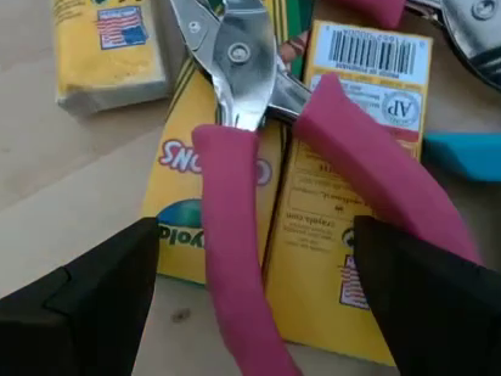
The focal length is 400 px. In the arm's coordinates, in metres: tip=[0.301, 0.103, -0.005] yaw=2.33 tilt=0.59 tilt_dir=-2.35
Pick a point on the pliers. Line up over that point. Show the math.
Pliers: pixel (238, 169)
Where the gripper would land: (253, 229)
Error right in the image: about -0.005 m
Error up in the image: about 0.014 m
Image right, in the arm's axes = (cos(yaw), sin(yaw)) = (cos(2.33), sin(2.33)) = (-0.688, 0.725)
Image up, in the arm's axes = (-sin(yaw), cos(yaw)) = (-0.725, -0.688)
Move = error right * image right + error up * image up = -0.005 * (-0.688, 0.725) + 0.014 * (-0.725, -0.688) = (-0.007, -0.013) m
Goal = tip + move = (0.301, 0.103) + (-0.007, -0.013) = (0.294, 0.090) m
Distance to move = sqrt((-0.007)^2 + (-0.013)^2) = 0.015 m
Already lined up (within 0.02 m)? 0.015 < 0.02, so yes
